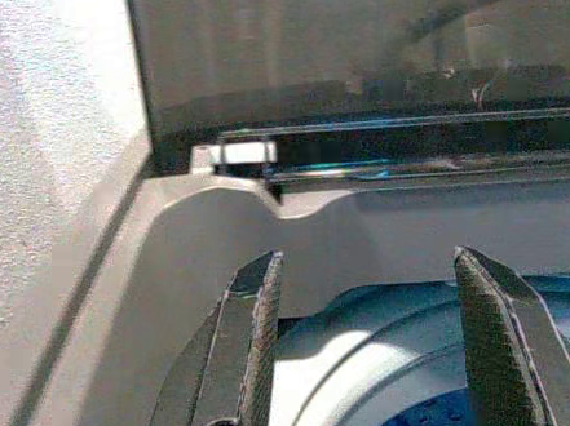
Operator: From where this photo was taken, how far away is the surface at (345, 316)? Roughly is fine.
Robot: Around 0.36 m.
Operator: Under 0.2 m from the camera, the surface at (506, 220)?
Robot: No.
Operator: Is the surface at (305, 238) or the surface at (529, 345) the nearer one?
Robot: The surface at (529, 345).
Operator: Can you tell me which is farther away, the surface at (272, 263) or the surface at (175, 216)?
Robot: The surface at (175, 216).
